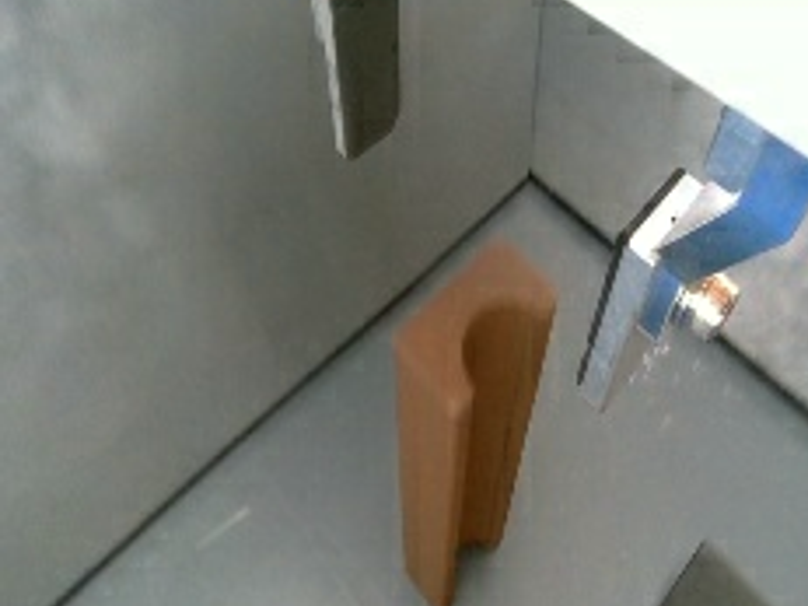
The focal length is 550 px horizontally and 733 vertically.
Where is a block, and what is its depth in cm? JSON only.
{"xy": [445, 488], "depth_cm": 18.7}
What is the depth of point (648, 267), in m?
0.102
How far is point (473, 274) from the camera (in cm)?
17.8
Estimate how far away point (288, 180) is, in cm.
31.9
